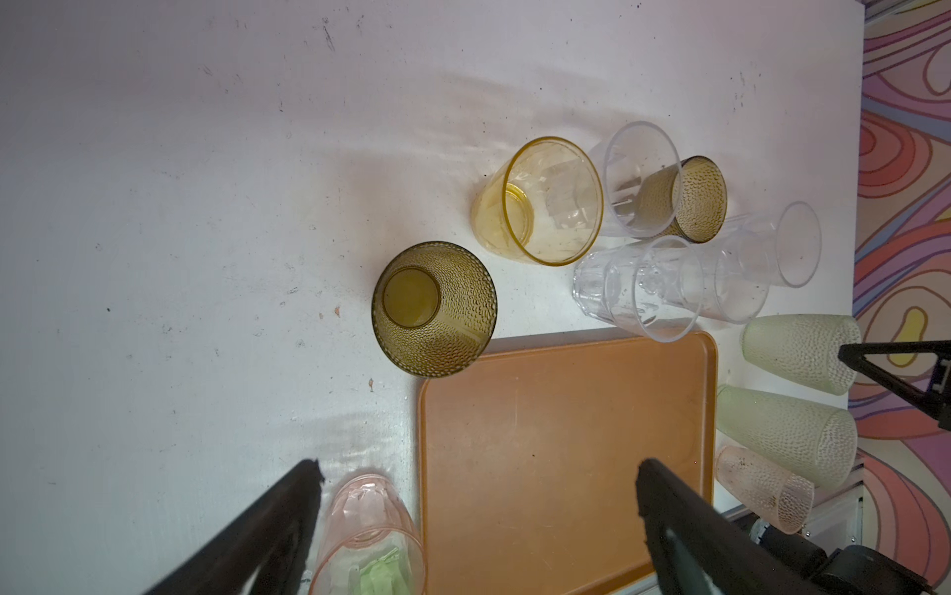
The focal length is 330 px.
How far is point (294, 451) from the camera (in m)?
0.260
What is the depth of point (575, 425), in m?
0.354
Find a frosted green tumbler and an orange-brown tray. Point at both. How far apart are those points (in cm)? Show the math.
Frosted green tumbler: at (790, 343), depth ≈ 38.3 cm
Orange-brown tray: at (543, 426), depth ≈ 33.9 cm
Difference across the image ≈ 30.3 cm
Depth difference = 38.3 - 33.9 = 4.4 cm
Straight-line distance = √(difference across the image² + depth difference²) = √(30.3² + 4.4²) = 30.6 cm
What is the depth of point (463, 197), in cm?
30.0
